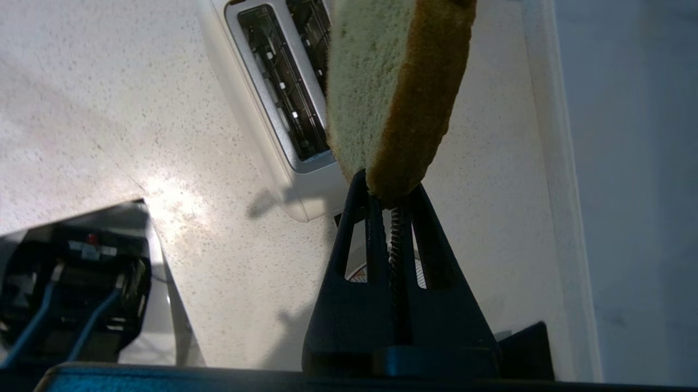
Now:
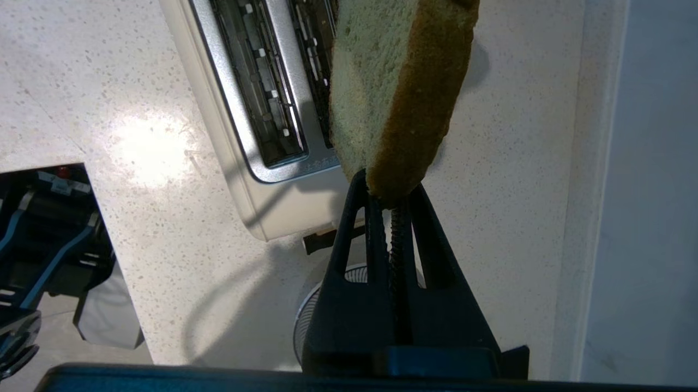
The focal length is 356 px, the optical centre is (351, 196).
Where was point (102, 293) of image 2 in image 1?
[133, 353]
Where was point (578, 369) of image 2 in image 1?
[594, 335]
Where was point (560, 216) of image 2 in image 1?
[544, 196]
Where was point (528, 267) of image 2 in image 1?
[527, 245]
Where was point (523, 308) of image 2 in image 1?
[531, 284]
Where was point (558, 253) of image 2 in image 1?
[550, 229]
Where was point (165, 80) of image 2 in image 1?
[202, 124]
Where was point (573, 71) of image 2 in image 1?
[525, 73]
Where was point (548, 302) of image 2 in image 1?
[553, 276]
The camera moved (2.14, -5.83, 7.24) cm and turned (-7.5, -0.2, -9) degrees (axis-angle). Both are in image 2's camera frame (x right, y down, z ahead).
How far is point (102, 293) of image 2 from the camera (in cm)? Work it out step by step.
Match in image 1: (133, 353)
Lens distortion: small
Corrected for the turn = (133, 353) rotated by (7.5, 0.2, 9) degrees = (126, 266)
Parallax in y = 266 - 293 = -27 px
Pixels from centre = 266 - 196 = 70 px
Depth = (focal length * move down - pixels from centre * move ahead) / parallax = (356 * (-5.83) - 70 * 7.24) / (-27) = (-2075.48 - 506.8) / (-27) = -2582.28 / (-27) = 95.6 cm
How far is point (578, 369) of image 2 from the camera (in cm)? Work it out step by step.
Match in image 1: (594, 335)
Lens distortion: small
Corrected for the turn = (594, 335) rotated by (7.5, 0.2, 9) degrees = (564, 318)
Parallax in y = 318 - 369 = -51 px
Pixels from centre = 318 - 196 = 122 px
Depth = (focal length * move down - pixels from centre * move ahead) / parallax = (356 * (-5.83) - 122 * 7.24) / (-51) = (-2075.48 - 883.28) / (-51) = -2958.76 / (-51) = 58.0 cm
